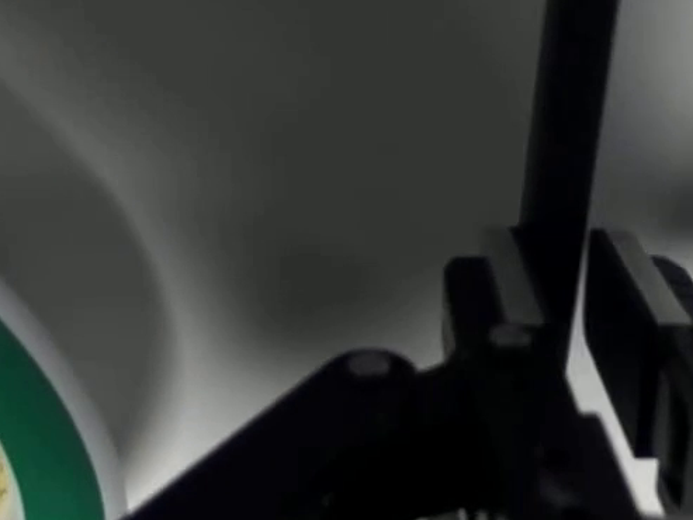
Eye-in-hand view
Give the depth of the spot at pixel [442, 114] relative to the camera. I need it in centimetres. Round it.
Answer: 18
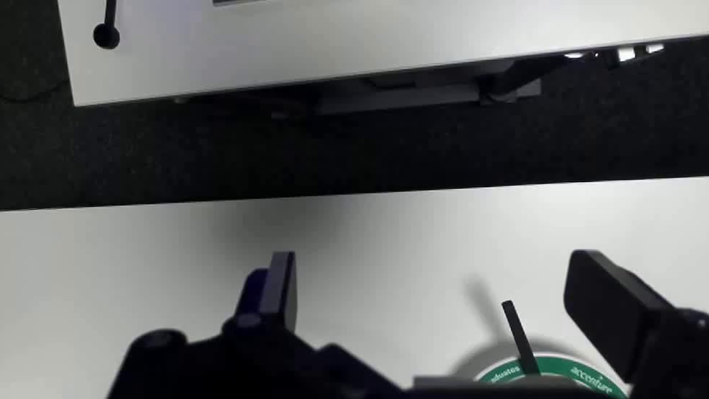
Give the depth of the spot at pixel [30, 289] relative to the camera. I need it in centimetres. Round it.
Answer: 58
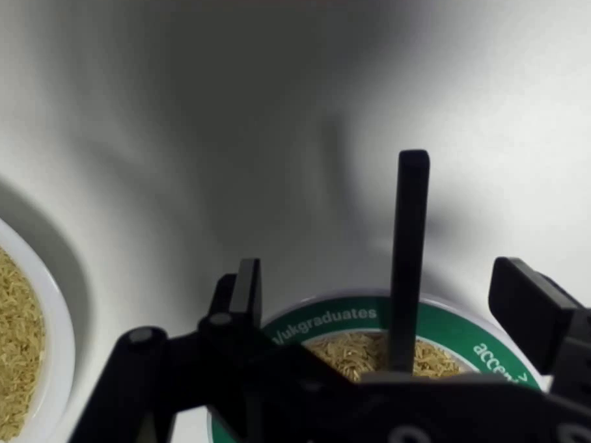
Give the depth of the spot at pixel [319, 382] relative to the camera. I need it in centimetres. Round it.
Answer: 9
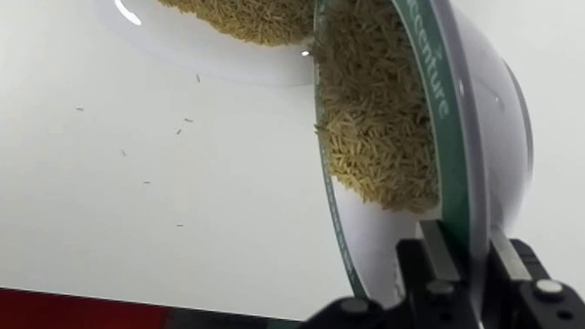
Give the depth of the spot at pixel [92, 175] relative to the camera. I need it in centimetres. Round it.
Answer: 62
